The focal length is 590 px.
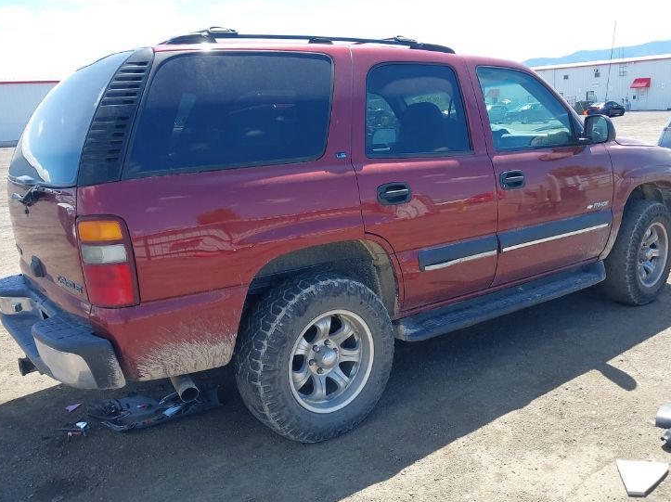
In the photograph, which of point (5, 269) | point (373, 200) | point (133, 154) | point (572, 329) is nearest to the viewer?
point (133, 154)

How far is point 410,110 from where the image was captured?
3492mm

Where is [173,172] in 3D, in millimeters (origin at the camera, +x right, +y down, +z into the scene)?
(-719, -350, 2622)

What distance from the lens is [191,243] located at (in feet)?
8.56

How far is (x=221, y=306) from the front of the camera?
274 cm

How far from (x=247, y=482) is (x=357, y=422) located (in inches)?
26.9

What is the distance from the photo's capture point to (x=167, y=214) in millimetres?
2553

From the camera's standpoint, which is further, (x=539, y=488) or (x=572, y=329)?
(x=572, y=329)

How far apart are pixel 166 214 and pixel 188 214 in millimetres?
95

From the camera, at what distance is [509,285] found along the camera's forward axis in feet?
13.0

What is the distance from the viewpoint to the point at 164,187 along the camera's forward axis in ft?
8.44

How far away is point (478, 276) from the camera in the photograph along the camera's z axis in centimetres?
370

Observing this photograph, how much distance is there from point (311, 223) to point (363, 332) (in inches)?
28.1

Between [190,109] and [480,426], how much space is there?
2227 millimetres

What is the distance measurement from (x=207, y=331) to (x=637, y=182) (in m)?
3.59

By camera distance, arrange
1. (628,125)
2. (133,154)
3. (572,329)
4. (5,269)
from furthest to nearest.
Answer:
(628,125)
(5,269)
(572,329)
(133,154)

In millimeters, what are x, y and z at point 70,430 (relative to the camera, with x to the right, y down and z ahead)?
(-1478, 998, 3322)

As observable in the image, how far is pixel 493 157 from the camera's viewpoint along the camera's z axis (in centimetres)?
368

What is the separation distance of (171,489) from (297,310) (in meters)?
1.04

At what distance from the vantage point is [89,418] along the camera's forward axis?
3493mm

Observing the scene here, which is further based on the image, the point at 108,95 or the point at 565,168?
the point at 565,168

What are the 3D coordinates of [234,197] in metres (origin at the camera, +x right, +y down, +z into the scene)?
(-0.46, -0.25, 2.70)

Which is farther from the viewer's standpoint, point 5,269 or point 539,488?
point 5,269
